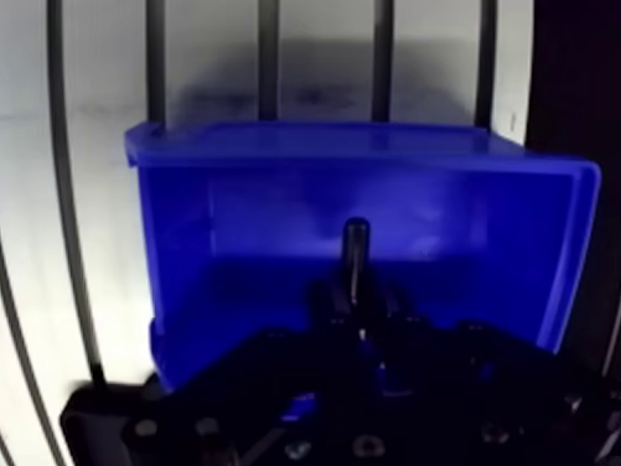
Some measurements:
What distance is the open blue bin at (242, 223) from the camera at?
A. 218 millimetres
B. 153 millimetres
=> A
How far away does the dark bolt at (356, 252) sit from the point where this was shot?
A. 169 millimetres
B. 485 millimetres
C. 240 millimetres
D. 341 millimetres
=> A
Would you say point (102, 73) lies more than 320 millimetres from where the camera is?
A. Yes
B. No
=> B
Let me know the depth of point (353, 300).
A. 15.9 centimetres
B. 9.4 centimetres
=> A
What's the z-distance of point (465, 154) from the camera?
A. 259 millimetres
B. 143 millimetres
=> B
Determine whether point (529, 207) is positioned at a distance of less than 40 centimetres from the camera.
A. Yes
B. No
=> A
